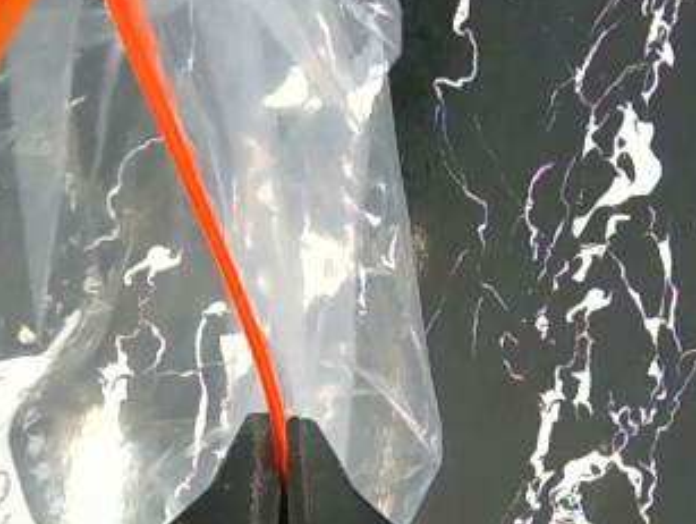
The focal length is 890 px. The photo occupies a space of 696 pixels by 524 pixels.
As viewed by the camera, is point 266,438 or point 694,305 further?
point 694,305

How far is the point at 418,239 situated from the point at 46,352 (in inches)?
5.99

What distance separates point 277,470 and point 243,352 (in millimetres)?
231

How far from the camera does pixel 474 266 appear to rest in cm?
37.4

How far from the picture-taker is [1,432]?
319mm

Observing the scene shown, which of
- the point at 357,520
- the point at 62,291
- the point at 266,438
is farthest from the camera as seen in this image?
the point at 62,291

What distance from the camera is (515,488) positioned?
1.305ft

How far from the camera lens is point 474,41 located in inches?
14.13

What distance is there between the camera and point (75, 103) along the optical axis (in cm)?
30.9

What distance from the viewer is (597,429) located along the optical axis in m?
0.407

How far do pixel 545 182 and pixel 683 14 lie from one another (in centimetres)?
9.2

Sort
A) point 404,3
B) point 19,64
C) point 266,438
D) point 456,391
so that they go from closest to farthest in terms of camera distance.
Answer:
point 266,438, point 19,64, point 404,3, point 456,391

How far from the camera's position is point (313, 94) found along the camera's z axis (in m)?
0.336

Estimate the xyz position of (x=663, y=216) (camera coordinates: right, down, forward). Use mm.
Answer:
(138, -19, 400)

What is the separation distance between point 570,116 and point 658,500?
188 mm

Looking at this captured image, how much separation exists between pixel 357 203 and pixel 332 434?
0.309 ft

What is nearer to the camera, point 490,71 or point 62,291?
point 62,291

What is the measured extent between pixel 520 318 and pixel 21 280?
0.671 ft

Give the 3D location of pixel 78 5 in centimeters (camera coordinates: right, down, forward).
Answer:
(-9.2, -8.7, 30.3)

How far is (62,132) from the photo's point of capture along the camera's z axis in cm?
31.0

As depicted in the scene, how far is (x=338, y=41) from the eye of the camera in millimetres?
337

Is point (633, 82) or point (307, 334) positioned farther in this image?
point (633, 82)

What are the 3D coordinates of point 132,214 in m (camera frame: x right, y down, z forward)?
(-0.080, -0.017, 0.325)
